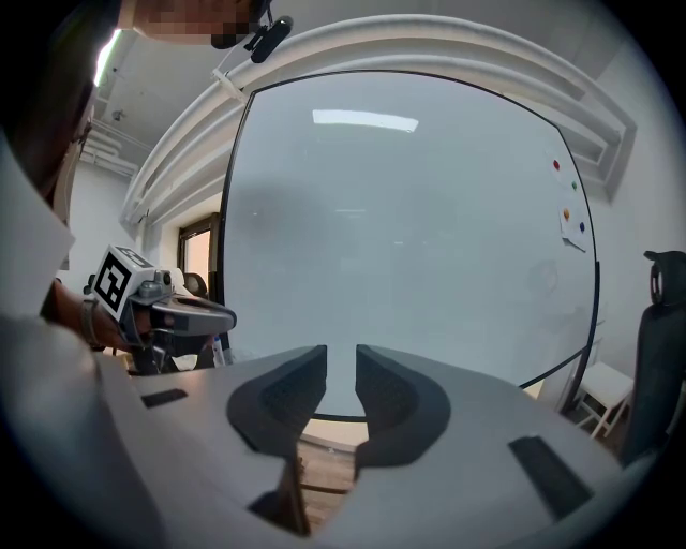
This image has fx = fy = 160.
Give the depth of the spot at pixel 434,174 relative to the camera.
Roughly 10.4 in from the viewpoint.
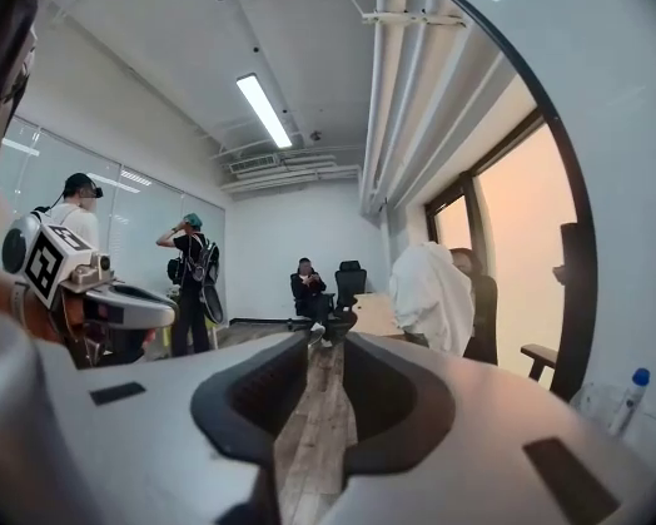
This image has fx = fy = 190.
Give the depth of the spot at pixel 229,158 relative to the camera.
Roughly 120.5 in from the viewpoint.
